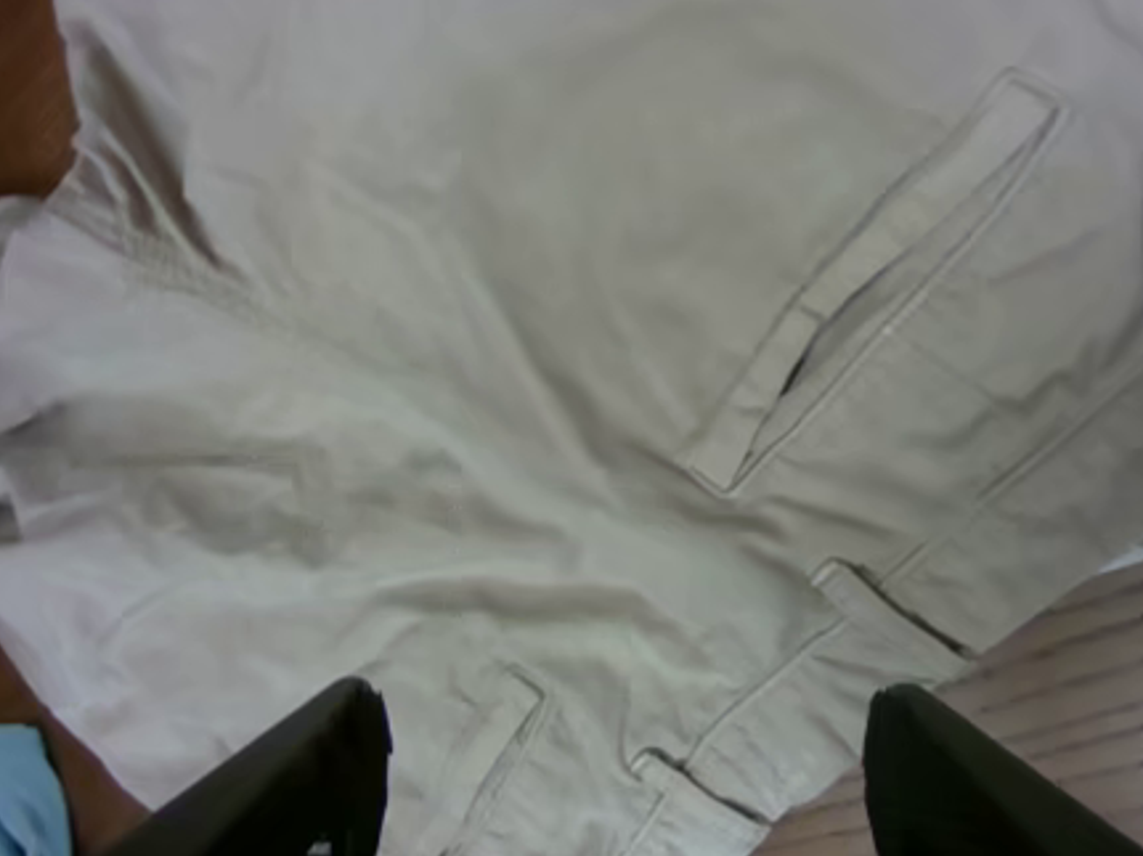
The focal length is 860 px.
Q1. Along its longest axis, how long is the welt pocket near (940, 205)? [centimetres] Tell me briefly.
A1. Roughly 15 centimetres.

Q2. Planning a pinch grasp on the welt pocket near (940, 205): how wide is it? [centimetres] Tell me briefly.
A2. roughly 3 centimetres

